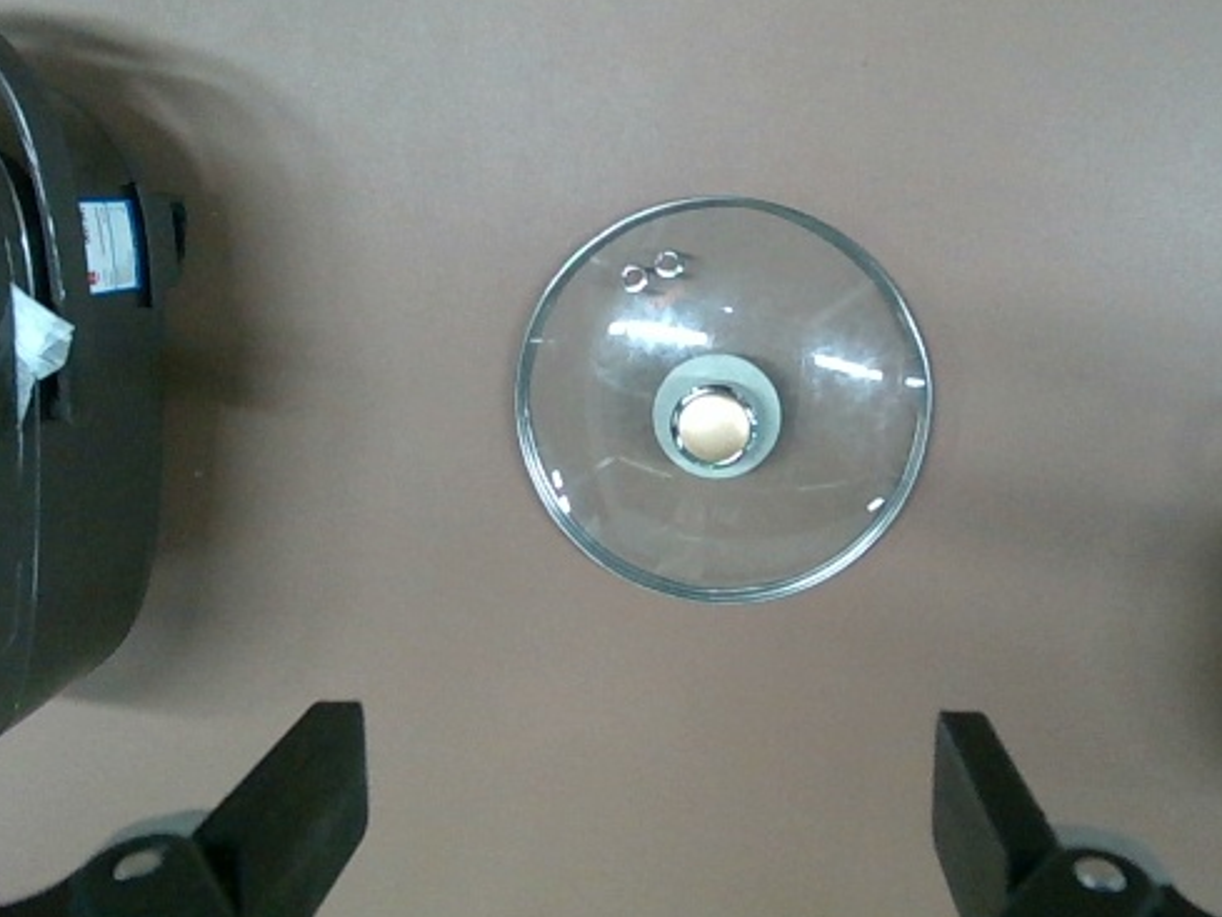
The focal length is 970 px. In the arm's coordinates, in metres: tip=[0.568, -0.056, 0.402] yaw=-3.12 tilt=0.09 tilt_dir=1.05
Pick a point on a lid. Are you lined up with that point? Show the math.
Lid: pixel (723, 381)
Spot straight below the gripper: (723, 409)
Gap right in the image: about 0.000 m
Gap up in the image: about 0.013 m
Image right, in the arm's axes = (cos(yaw), sin(yaw)) = (cos(-3.12), sin(-3.12)) = (-1.000, -0.022)
Image up, in the arm's axes = (-sin(yaw), cos(yaw)) = (0.022, -1.000)
Move = gap right * image right + gap up * image up = 0.000 * (-1.000, -0.022) + 0.013 * (0.022, -1.000) = (0.000, -0.013) m
New position = tip + move = (0.568, -0.056) + (0.000, -0.013) = (0.568, -0.069) m
Length of the move = sqrt(0.000^2 + (-0.013)^2) = 0.013 m
Lined up (within 0.02 m)? 0.013 < 0.02, so yes
